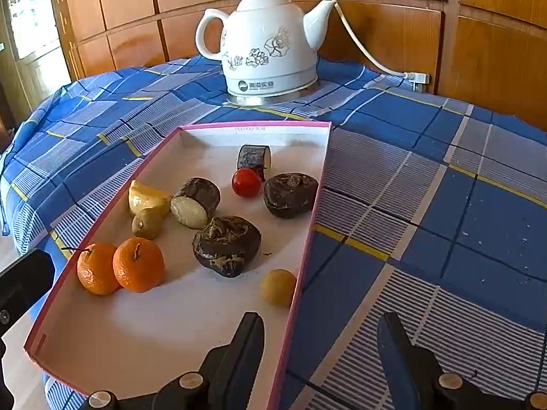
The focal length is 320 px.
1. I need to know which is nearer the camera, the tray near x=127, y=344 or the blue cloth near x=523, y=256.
The tray.
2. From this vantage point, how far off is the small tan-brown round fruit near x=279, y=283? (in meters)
0.191 meters.
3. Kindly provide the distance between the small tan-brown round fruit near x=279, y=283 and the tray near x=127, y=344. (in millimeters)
117 millimeters.
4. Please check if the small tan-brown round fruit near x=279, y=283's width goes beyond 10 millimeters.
Yes.
